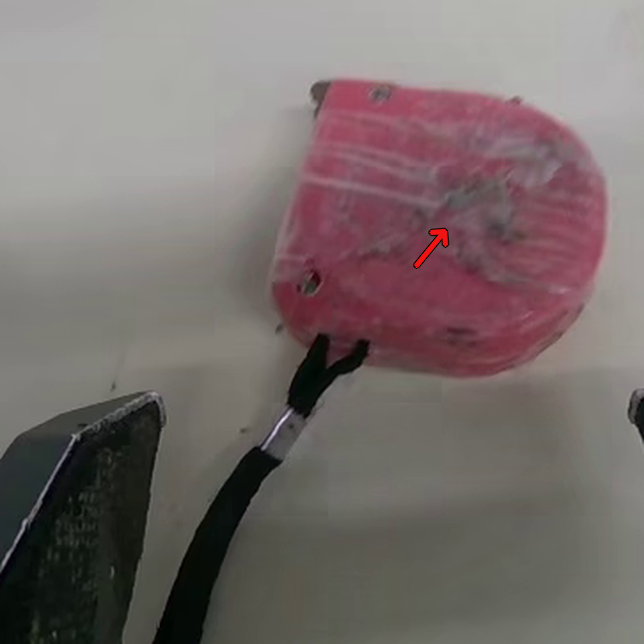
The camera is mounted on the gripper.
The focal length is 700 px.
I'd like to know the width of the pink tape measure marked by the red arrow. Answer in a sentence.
It's about 2.1 inches across.

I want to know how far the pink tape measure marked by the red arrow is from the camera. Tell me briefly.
About 4.7 inches.

